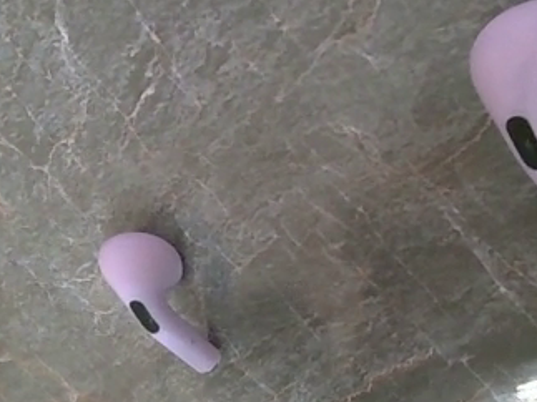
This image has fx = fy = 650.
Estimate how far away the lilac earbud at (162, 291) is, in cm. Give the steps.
Physical size ≈ 3.2 cm
Endpoints: (114, 235), (219, 358)
Size in pixels = √((219 - 114)² + (358 - 235)²) = 162 px
Depth = focal length · physical size / size in pixels = 650 · 3.2 / 162 = 12.8 cm
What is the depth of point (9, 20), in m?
0.120
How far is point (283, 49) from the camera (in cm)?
10.1
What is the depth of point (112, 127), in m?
0.122
